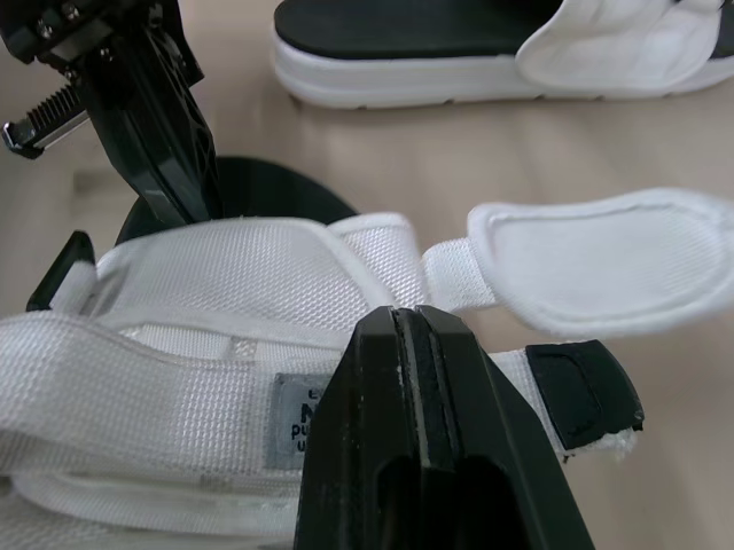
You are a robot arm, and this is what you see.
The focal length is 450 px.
Work out how far the labelled strap @ <172, 377> is from the camera's viewpoint. In inches, please.
3.5 inches

Would you say point <122, 68> sits under 10 inches away from the camera?
Yes

Which of point <124, 316> and point <536, 186> is at the front, depth-wise?
Point <124, 316>

Which of the two, point <321, 71> or point <278, 512>, is further from the camera?
Point <321, 71>

